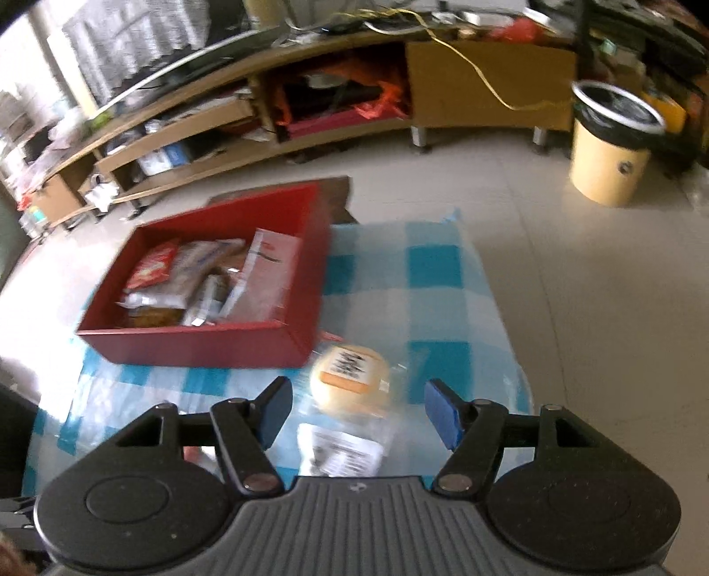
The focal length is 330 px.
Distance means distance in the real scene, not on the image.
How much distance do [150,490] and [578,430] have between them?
0.099 meters

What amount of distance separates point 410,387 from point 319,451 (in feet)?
0.293

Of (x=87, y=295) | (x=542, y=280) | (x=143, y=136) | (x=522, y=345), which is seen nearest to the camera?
(x=522, y=345)

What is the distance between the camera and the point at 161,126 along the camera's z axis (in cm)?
76.6

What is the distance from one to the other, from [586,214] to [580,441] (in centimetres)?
83.7

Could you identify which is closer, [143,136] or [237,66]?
[237,66]

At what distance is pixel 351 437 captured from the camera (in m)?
0.246

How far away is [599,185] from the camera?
64.0 cm

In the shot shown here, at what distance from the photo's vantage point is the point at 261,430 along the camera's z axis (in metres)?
0.092

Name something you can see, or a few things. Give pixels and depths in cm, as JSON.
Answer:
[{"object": "white printed sachet", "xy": [341, 450], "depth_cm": 23.9}]

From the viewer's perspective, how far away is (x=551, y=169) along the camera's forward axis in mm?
780

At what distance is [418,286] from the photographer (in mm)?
315

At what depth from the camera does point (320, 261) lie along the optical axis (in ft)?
1.080

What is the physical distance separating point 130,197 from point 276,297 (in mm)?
1105

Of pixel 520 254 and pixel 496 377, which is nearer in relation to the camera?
pixel 496 377

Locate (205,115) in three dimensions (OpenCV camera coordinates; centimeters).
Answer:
(-41.3, -52.5, 72.3)

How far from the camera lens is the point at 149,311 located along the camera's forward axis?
12.22 inches

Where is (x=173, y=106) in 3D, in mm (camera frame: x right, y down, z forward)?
(-566, -620, 760)
